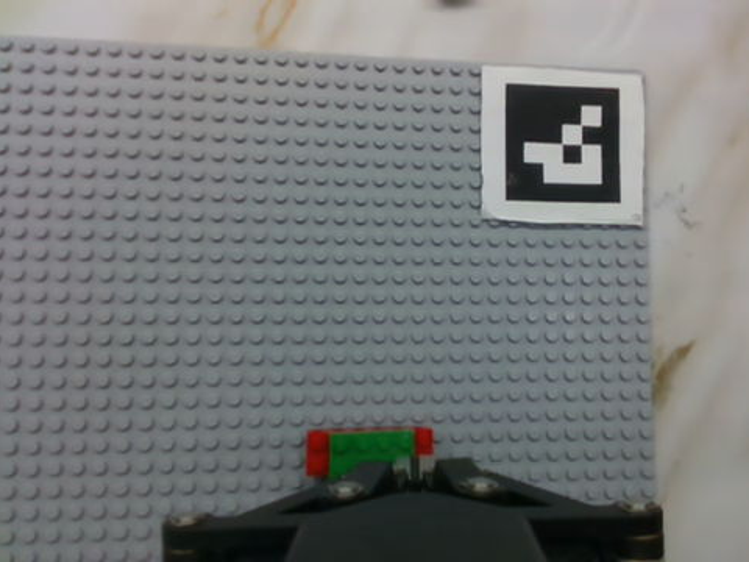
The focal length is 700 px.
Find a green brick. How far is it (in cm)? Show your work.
Location: (356, 447)
Opposite edges: (332, 455), (413, 452)
Span in the image = sqrt((413 - 332)^2 + (455 - 452)^2) = 81 px
Physical span ≈ 3.0 cm
Distance from the camera = focal length * physical span / span in the image = 700 * 3.0 / 81 = 25.9 cm
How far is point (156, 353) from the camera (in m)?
0.27
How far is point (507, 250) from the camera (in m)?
0.29
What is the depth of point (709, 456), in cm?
30.1
